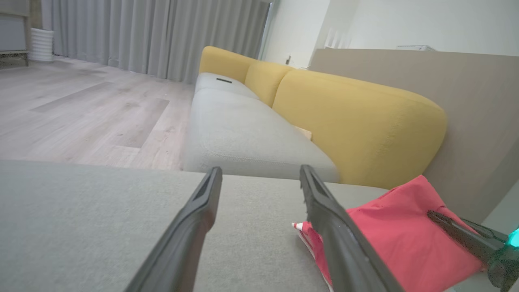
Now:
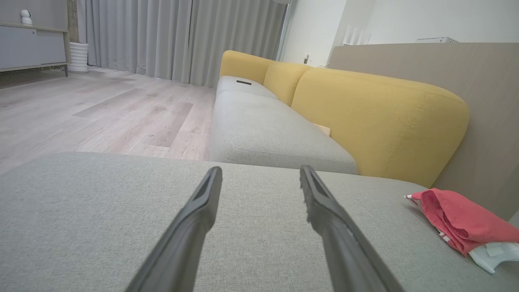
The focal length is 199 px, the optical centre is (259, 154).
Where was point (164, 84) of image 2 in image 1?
[138, 78]
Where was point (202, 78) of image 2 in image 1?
[181, 74]
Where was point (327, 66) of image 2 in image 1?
[309, 68]
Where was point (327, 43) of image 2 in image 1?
[309, 44]
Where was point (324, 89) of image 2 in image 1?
[306, 91]
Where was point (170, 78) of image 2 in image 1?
[145, 72]
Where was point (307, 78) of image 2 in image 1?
[289, 80]
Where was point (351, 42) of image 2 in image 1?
[332, 45]
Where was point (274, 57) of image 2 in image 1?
[256, 56]
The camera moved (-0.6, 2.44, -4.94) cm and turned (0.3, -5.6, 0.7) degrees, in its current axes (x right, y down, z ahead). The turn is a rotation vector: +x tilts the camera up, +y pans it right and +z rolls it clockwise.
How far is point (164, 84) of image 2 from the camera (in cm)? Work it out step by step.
Match in image 1: (138, 78)
Lens distortion: small
Without the rotation = (138, 78) rotated by (-0.3, 5.6, -0.7) degrees = (163, 84)
Shift in x = 163 - 164 = -1 px, too small to triangulate
Estimated depth ≈ 300.1 cm
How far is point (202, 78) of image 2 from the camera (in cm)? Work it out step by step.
Match in image 1: (181, 74)
Lens distortion: small
Without the rotation = (181, 74) rotated by (-0.3, 5.6, -0.7) degrees = (202, 79)
Shift in y = 79 - 78 = 1 px, too small to triangulate
Estimated depth ≈ 354.0 cm
